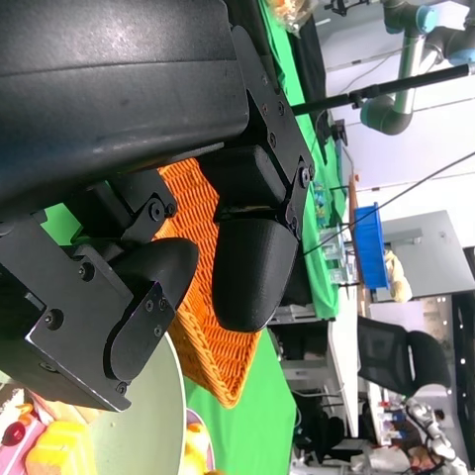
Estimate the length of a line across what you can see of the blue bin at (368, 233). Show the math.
Physical span ≈ 7.7 cm
Opposite edges: (358, 248), (383, 245)
Span in pixels = √((383 - 358)² + (248 - 245)²) = 25 px
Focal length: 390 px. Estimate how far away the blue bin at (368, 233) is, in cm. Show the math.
Distance from the camera = focal length · physical span / span in pixels = 390 · 7.7 / 25 = 120.1 cm
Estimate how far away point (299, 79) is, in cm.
110.7
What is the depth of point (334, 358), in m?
1.354
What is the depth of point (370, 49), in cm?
177.5
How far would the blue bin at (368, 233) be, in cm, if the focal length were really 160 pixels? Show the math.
Distance from the camera = focal length · physical span / span in pixels = 160 · 7.7 / 25 = 49.3 cm
